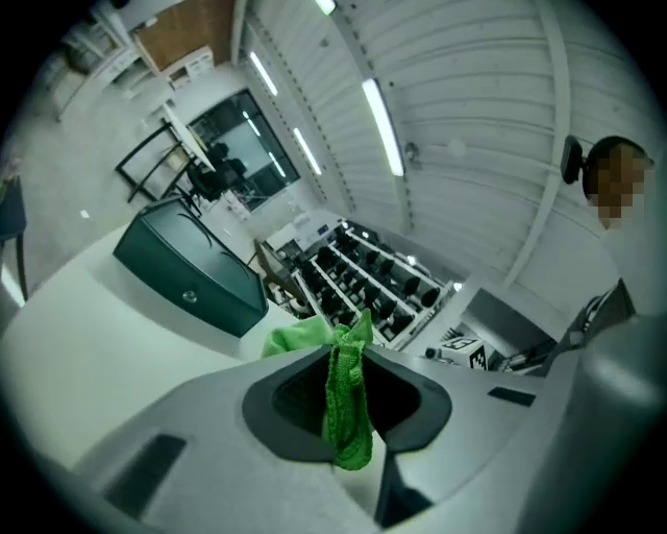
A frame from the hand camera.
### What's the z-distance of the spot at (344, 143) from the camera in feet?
8.9 feet.

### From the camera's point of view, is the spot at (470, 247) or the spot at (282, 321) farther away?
The spot at (470, 247).

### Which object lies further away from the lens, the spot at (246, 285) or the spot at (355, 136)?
The spot at (355, 136).

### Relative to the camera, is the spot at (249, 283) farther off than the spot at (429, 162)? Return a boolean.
False

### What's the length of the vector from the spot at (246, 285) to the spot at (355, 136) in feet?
10.4 feet.

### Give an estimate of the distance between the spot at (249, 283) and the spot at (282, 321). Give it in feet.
0.8 feet.

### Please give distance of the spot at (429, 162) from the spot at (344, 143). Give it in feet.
6.1 feet.

